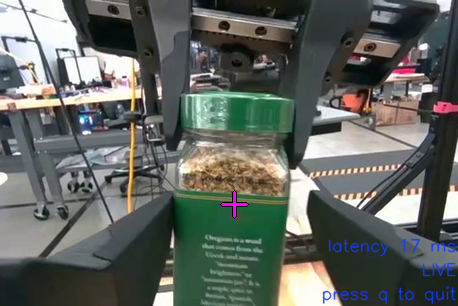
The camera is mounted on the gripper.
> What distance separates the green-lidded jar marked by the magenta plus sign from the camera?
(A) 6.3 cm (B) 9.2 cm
(B)
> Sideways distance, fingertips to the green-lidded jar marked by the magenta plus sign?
left: 0.5 cm
